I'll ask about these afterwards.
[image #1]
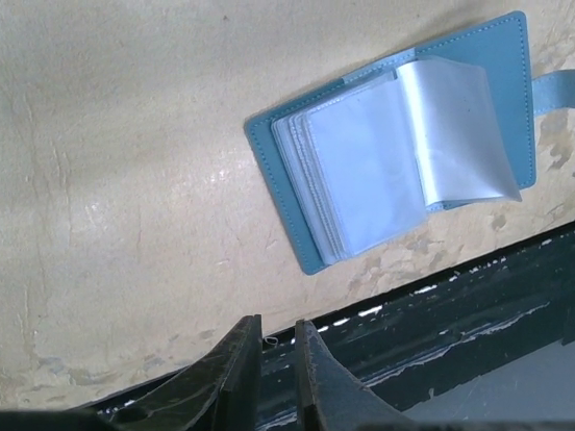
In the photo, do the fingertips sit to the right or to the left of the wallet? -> left
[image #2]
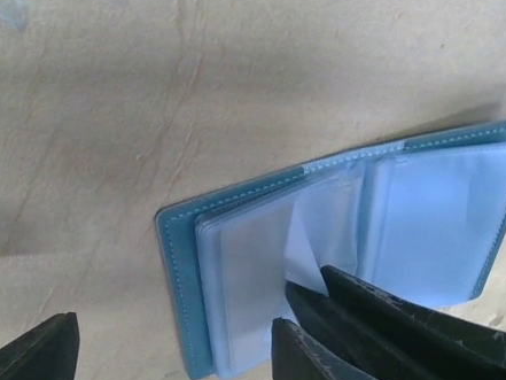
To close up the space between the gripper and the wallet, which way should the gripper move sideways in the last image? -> right
